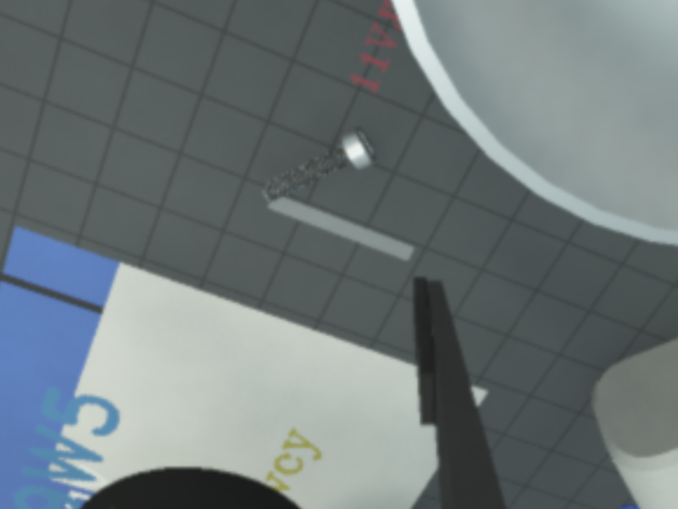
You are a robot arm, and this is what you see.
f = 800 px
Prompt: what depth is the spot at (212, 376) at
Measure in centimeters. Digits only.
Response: 22.8

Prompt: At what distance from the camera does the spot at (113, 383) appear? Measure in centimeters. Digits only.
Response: 23.1

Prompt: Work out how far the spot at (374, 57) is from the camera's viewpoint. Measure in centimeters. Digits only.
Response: 17.7

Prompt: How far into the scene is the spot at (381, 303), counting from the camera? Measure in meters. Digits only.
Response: 0.212

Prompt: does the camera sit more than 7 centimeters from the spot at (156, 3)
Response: Yep

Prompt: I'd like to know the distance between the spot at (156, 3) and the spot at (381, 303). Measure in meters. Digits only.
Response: 0.093

